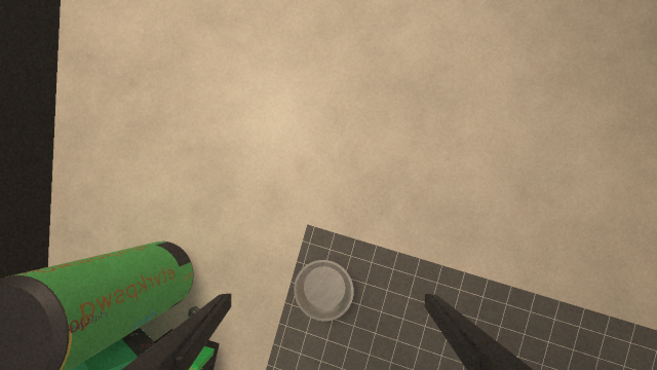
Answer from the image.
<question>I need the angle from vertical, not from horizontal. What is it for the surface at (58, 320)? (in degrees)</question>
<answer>45</answer>
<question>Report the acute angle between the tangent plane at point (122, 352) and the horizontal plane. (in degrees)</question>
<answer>90</answer>
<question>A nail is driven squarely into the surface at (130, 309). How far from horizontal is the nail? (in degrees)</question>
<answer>0</answer>
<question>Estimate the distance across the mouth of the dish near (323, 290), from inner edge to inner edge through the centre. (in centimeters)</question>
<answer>5</answer>
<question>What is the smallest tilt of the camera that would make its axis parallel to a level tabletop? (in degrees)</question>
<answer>84</answer>
